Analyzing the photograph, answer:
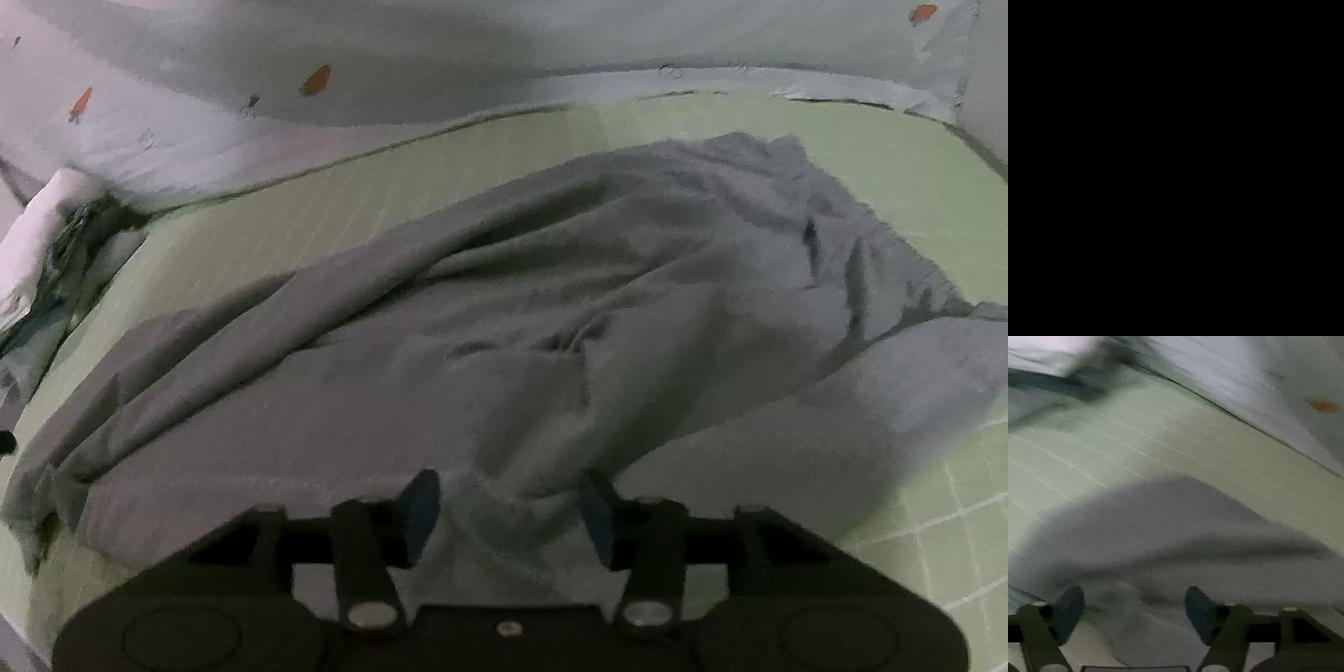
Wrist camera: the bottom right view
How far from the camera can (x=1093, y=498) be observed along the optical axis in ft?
1.019

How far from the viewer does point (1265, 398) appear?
0.544m

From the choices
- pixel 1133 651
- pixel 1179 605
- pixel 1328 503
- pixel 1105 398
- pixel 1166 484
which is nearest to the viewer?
pixel 1133 651

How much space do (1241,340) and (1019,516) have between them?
0.542 metres

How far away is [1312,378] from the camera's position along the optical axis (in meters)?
0.478

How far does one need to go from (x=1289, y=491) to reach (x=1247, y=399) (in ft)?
0.815

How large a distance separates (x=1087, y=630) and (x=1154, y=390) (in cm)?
50.1

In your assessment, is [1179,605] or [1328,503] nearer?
[1179,605]

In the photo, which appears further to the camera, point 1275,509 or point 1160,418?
point 1160,418

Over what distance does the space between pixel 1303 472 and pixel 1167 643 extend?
392mm

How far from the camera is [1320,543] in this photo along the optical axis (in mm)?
344

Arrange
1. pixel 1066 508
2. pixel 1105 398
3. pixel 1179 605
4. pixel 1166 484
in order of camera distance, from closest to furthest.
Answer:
pixel 1179 605
pixel 1066 508
pixel 1166 484
pixel 1105 398

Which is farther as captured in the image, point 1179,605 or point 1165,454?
point 1165,454

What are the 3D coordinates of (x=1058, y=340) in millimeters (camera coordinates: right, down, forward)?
(-162, -250, 328)

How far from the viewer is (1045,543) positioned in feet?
0.821

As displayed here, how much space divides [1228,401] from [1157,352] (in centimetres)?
19.5

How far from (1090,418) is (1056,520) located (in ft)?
0.747

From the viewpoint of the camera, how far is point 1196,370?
1.803 ft

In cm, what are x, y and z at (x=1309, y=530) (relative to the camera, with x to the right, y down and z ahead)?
(19.4, 3.4, 36.0)

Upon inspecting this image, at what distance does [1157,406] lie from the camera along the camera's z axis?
0.502 m

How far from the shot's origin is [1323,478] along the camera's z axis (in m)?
0.473

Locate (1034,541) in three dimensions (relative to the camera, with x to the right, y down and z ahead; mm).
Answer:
(-144, 37, 251)

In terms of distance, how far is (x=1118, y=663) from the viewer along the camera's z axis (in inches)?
7.66
